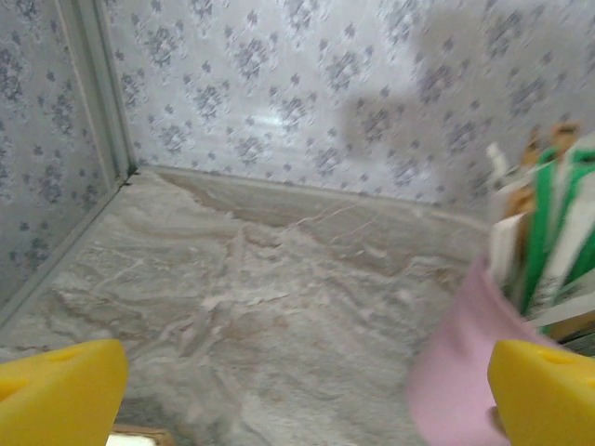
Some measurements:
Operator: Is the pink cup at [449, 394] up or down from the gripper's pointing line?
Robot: Down.
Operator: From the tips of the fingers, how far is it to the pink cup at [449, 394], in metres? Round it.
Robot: Roughly 0.21 metres.
